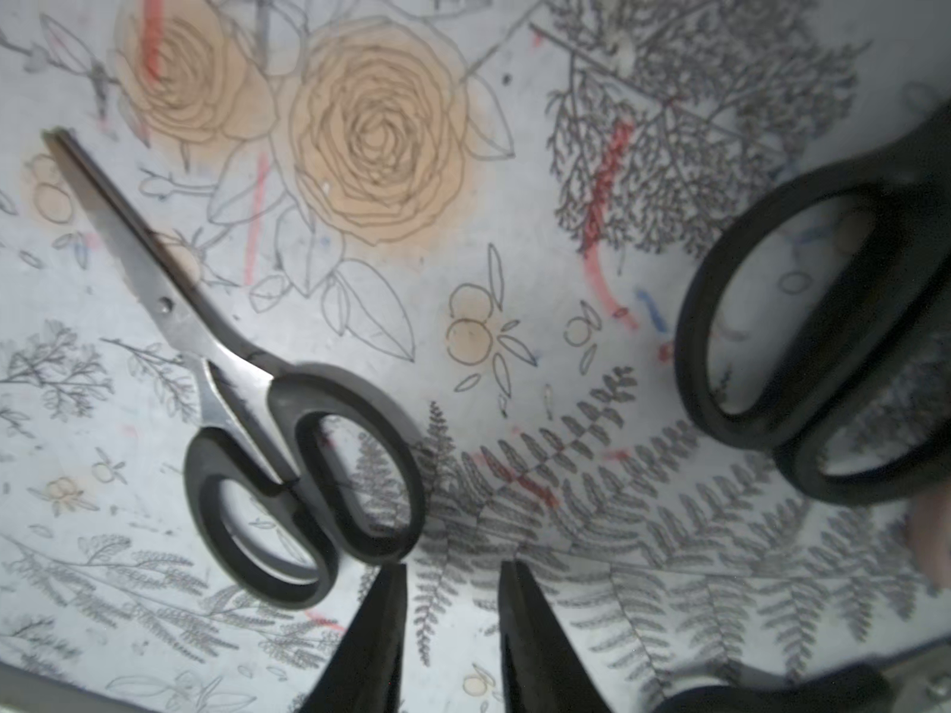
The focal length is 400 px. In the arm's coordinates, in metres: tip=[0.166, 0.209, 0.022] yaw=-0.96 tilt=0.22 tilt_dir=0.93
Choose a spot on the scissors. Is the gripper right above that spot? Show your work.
Scissors: pixel (233, 451)
Going straight down, the gripper lands at: (457, 545)
Error right in the picture: about -0.057 m
Error up in the picture: about 0.025 m
Picture right, in the arm's axes = (cos(yaw), sin(yaw)) = (cos(-0.96), sin(-0.96)) = (0.574, -0.819)
Picture up, in the arm's axes = (-sin(yaw), cos(yaw)) = (0.819, 0.574)
Move = error right * picture right + error up * picture up = -0.057 * (0.574, -0.819) + 0.025 * (0.819, 0.574) = (-0.012, 0.061) m
Target = tip + move = (0.166, 0.209) + (-0.012, 0.061) = (0.154, 0.270) m
Distance to move = sqrt((-0.012)^2 + 0.061^2) = 0.062 m
Lined up (within 0.02 m)? 0.062 >= 0.02, so no
